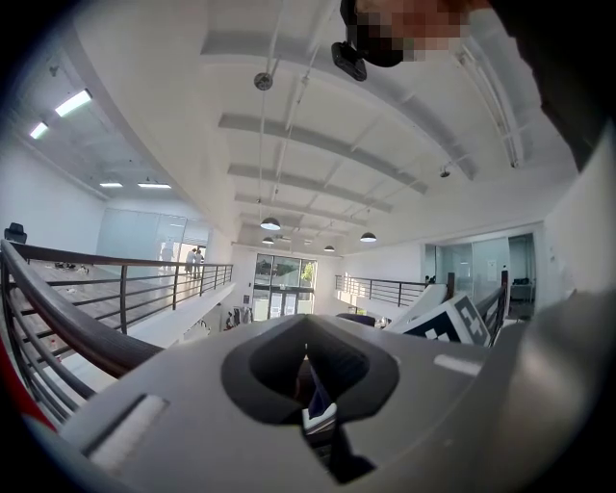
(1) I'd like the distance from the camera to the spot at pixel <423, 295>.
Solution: 252.5 cm
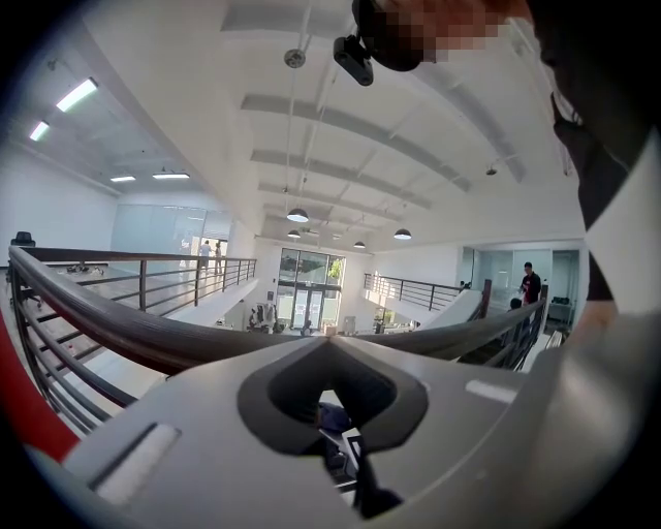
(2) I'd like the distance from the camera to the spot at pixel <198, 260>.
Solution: 224.1 cm
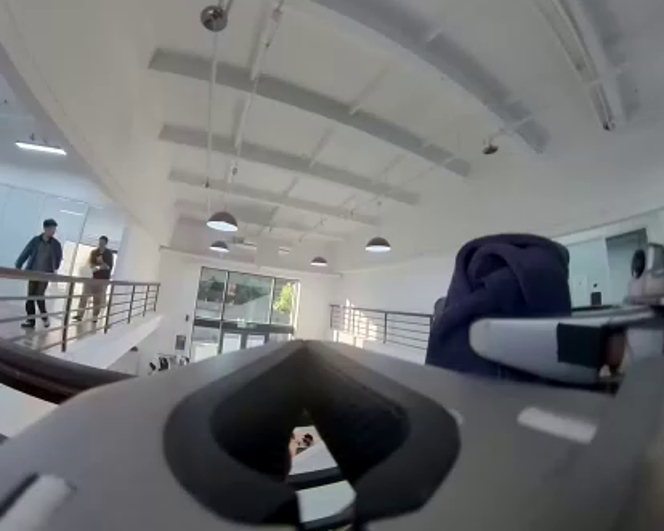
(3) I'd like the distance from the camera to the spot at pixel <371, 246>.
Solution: 471.0 cm
